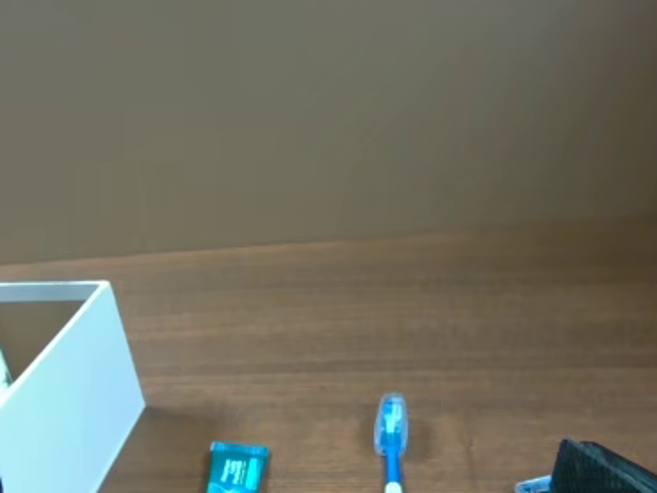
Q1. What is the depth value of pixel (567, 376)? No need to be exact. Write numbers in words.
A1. Sixteen inches.

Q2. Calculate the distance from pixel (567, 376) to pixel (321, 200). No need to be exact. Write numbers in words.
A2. Twelve inches.

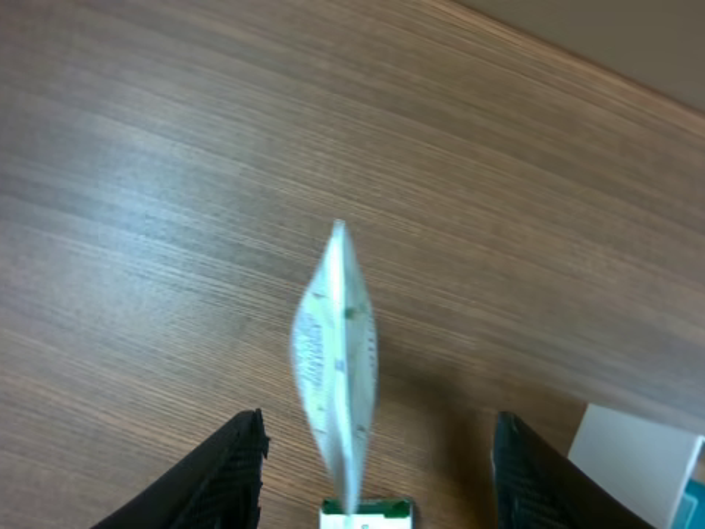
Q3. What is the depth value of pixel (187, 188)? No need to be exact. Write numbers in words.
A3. Thirteen inches.

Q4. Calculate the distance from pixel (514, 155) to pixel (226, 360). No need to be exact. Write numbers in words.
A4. Ten inches.

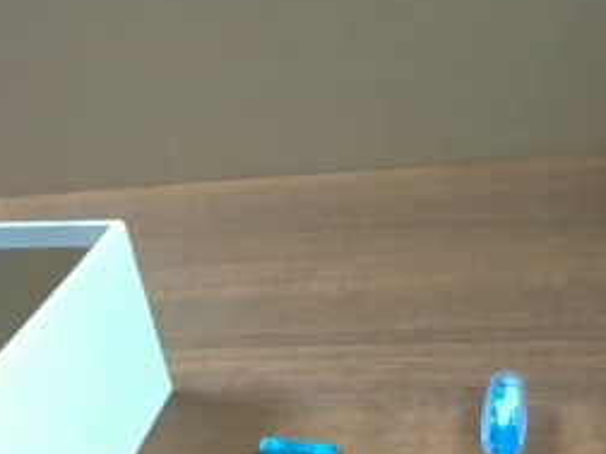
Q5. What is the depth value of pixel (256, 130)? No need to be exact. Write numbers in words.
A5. Twenty-five inches.

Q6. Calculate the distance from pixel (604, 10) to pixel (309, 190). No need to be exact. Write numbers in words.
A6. Ten inches.

